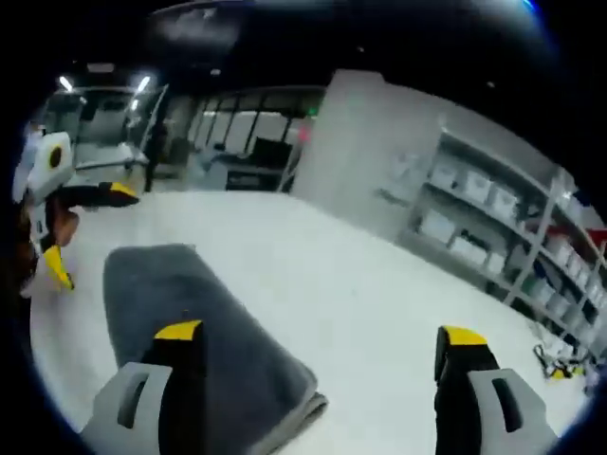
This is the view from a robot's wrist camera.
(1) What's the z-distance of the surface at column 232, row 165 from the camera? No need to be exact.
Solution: 7 feet
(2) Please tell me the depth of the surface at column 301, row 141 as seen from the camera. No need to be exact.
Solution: 9 feet
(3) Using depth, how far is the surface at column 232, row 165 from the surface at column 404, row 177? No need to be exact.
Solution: 7 feet
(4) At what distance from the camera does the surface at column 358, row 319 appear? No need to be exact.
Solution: 1 foot
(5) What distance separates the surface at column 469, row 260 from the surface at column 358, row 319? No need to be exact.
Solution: 7 feet
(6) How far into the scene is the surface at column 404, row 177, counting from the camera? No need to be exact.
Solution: 8 feet
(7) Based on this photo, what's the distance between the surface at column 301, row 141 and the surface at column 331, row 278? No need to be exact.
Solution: 9 feet
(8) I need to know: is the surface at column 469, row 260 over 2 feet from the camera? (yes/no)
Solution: yes
